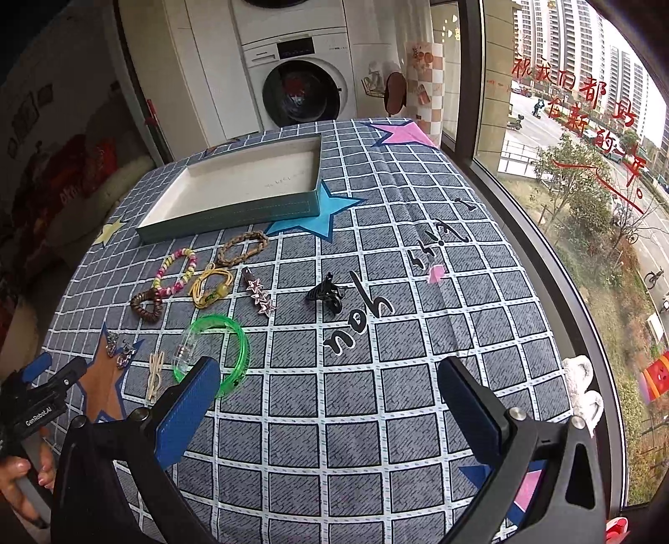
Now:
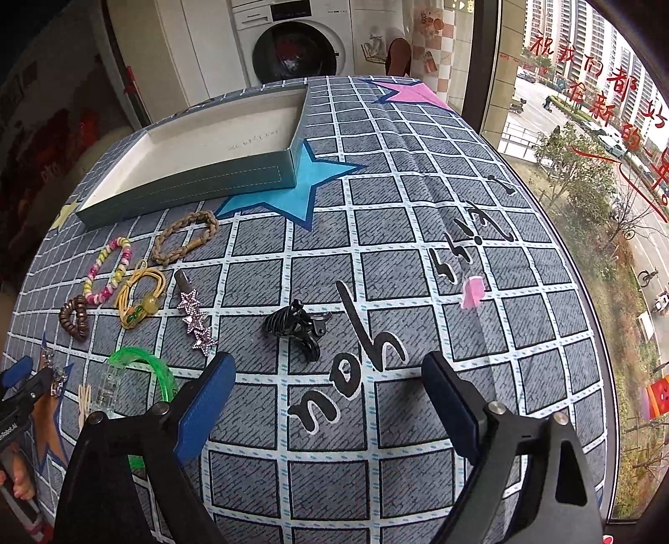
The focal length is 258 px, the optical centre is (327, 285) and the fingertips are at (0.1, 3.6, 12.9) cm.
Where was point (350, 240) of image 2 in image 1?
[357, 247]
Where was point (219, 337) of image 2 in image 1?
[277, 305]
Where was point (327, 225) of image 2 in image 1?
[342, 239]
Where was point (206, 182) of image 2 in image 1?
[253, 211]
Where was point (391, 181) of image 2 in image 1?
[383, 209]
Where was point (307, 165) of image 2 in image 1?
[326, 200]
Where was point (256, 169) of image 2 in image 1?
[291, 203]
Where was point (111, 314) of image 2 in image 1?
[184, 300]
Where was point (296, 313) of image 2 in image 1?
[327, 285]
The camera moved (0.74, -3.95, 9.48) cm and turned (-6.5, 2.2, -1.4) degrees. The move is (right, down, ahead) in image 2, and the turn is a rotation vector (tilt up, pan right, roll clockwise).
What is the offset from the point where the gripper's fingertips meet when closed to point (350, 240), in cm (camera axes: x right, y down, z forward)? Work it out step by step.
In image 1: (357, 247)
Lens distortion: small
Corrected for the turn = (357, 247) rotated by (6.5, -2.2, 1.4) degrees = (349, 217)
Parallax in y = 217 - 240 = -23 px
Pixels from centre = 217 - 285 = -68 px
Depth = (focal length × move down - pixels from centre × move ahead) / parallax = (258 × (-3.95) - (-68) × 9.48) / (-23) = (-1019.1 - (-644.64)) / (-23) = -374.46 / (-23) = 16.3 cm
Right of the camera = (x - centre x) × depth / focal length = (350 - 327) × 16.3 / 258 = 1.5 cm
Down from the camera = (y - centre y) × depth / focal length = (240 - 285) × 16.3 / 258 = -2.8 cm
From the fingertips = (right, down, depth) - fingertips = (1.5, -2.8, 16.3) - (0.1, 3.6, 12.9) = (1.4, -6.4, 3.4) cm
Between the fingers? no
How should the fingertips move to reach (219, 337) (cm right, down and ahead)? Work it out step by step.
In image 1: (277, 305)
Lens distortion: small
Corrected for the turn = (277, 305) rotated by (6.5, -2.2, 1.4) degrees = (267, 274)
Parallax in y = 274 - 337 = -63 px
Pixels from centre = 274 - 285 = -11 px
Depth = (focal length × move down - pixels from centre × move ahead) / parallax = (258 × (-3.95) - (-11) × 9.48) / (-63) = (-1019.1 - (-104.28)) / (-63) = -914.82 / (-63) = 14.5 cm
Right of the camera ≈ -6.6 cm
Down from the camera ≈ 3.1 cm
From the fingertips = (right, down, depth) - fingertips = (-6.6, 3.1, 14.5) - (0.1, 3.6, 12.9) = (-6.7, -0.5, 1.6) cm
Between the fingers? no
